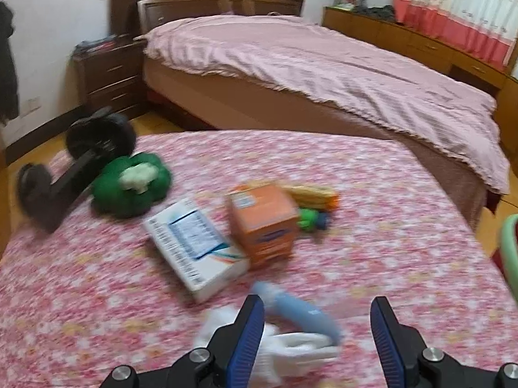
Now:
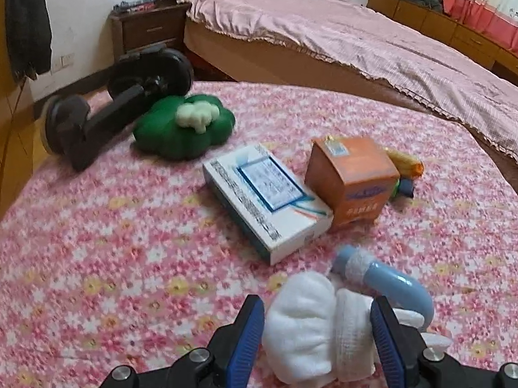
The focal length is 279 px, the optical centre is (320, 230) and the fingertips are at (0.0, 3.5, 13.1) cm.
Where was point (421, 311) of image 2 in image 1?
[328, 333]
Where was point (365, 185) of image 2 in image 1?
[265, 230]
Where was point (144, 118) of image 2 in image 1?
[98, 181]
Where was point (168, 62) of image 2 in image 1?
[112, 126]
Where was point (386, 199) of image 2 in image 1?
[299, 235]
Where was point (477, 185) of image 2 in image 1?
[405, 203]
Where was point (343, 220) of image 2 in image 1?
[259, 260]
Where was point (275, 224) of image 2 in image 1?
[199, 270]
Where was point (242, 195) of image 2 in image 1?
[174, 247]
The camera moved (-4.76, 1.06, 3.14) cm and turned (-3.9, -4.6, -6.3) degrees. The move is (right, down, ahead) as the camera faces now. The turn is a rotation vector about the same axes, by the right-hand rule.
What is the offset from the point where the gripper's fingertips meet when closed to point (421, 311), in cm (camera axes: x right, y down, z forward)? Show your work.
Same point in image 1: (328, 333)
Lens distortion: too large to triangulate
Depth ≈ 14.7 cm
Right of the camera ≈ 5.8 cm
Down from the camera ≈ 4.6 cm
From the fingertips = (right, down, depth) − fingertips = (5.8, 4.6, 14.7) − (0.0, 3.5, 13.1) = (5.8, 1.1, 1.6) cm
Would the fingertips close on that exact spot? no
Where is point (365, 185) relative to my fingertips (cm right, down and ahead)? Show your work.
Same point in image 1: (265, 230)
Lens distortion: small
With the camera's turn undone = (265, 230) rotated by (3.9, 4.6, 6.3) degrees = (289, 206)
Parallax in x = 289 − 365 = -76 px
Pixels from centre = 289 − 320 = -31 px
Depth = (focal length × move right − pixels from centre × move ahead) / parallax = (279 × (-4.76) − (-31) × 3.14) / (-76) = (-1328.04 − (-97.34)) / (-76) = -1230.7 / (-76) = 16.2 cm
Right of the camera = (x − centre x) × depth / focal length = (365 − 320) × 16.2 / 279 = 2.6 cm
Down from the camera = (y − centre y) × depth / focal length = (185 − 230) × 16.2 / 279 = -2.6 cm
From the fingertips = (right, down, depth) − fingertips = (2.6, -2.6, 16.2) − (0.0, 3.5, 13.1) = (2.6, -6.1, 3.1) cm
Would the fingertips close on that exact spot? no
